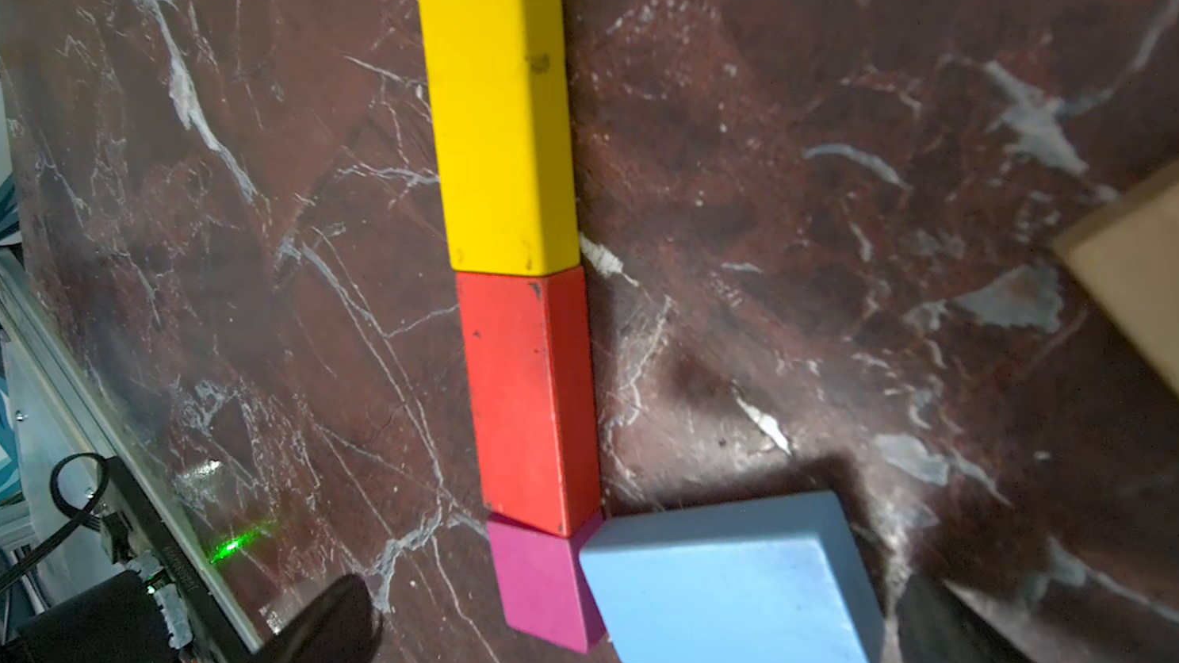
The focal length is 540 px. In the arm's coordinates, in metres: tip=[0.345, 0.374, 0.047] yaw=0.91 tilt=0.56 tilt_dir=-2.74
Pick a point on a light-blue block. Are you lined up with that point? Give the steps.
Light-blue block: at (725, 589)
Spot straight below the gripper: (683, 533)
Offset right in the image ≈ 0.010 m
Offset up in the image ≈ -0.008 m
Image right, in the arm's axes = (cos(yaw), sin(yaw)) = (cos(0.91), sin(0.91)) = (0.614, 0.790)
Image up, in the arm's axes = (-sin(yaw), cos(yaw)) = (-0.790, 0.614)
Move = offset right × image right + offset up × image up = 0.010 × (0.614, 0.790) + (-0.008) × (-0.790, 0.614) = (0.012, 0.003) m
Target = tip + move = (0.345, 0.374) + (0.012, 0.003) = (0.357, 0.377) m
Distance to move = √(0.012² + 0.003²) = 0.012 m
Lined up (within 0.02 m)? 0.012 < 0.02, so yes
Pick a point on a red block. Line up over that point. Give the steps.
Red block: at (525, 315)
Spot straight below the gripper: (683, 533)
Offset right in the image ≈ -0.038 m
Offset up in the image ≈ 0.040 m
Image right, in the arm's axes = (cos(yaw), sin(yaw)) = (cos(0.91), sin(0.91)) = (0.614, 0.790)
Image up, in the arm's axes = (-sin(yaw), cos(yaw)) = (-0.790, 0.614)
Move = offset right × image right + offset up × image up = -0.038 × (0.614, 0.790) + 0.040 × (-0.790, 0.614) = (-0.055, -0.005) m
Target = tip + move = (0.345, 0.374) + (-0.055, -0.005) = (0.290, 0.369) m
Distance to move = √((-0.055)² + (-0.005)²) = 0.055 m
Lined up before moving (within 0.02 m)? 0.055 ≥ 0.02, so no
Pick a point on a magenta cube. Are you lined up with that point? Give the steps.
Magenta cube: at (545, 595)
Spot straight below the gripper: (683, 533)
Offset right in the image ≈ -0.039 m
Offset up in the image ≈ -0.030 m
Image right, in the arm's axes = (cos(yaw), sin(yaw)) = (cos(0.91), sin(0.91)) = (0.614, 0.790)
Image up, in the arm's axes = (-sin(yaw), cos(yaw)) = (-0.790, 0.614)
Move = offset right × image right + offset up × image up = -0.039 × (0.614, 0.790) + (-0.030) × (-0.790, 0.614) = (0.000, -0.049) m
Target = tip + move = (0.345, 0.374) + (0.000, -0.049) = (0.345, 0.325) m
Distance to move = √(0.000² + (-0.049)²) = 0.049 m
Lined up (within 0.02 m)? 0.049 ≥ 0.02, so no
